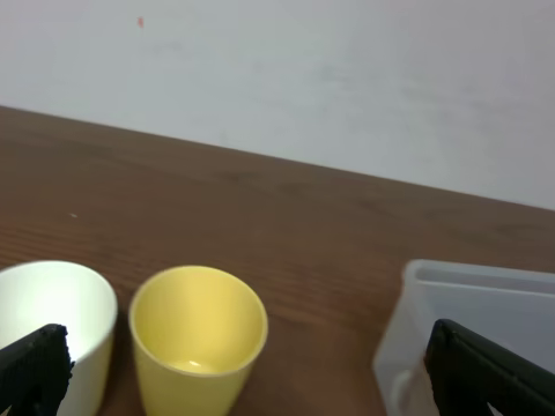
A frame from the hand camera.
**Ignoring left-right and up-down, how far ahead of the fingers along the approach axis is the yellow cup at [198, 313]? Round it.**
I'd say 12 cm.

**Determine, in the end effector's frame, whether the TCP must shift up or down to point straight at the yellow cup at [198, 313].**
Move down.

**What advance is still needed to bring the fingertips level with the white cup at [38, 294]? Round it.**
Close to 11 cm.

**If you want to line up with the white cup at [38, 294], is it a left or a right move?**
Left, that's it.

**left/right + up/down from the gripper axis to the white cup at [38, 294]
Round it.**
It's 12 cm to the left and 7 cm down.

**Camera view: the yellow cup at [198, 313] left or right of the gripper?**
Left, as far as I can tell.

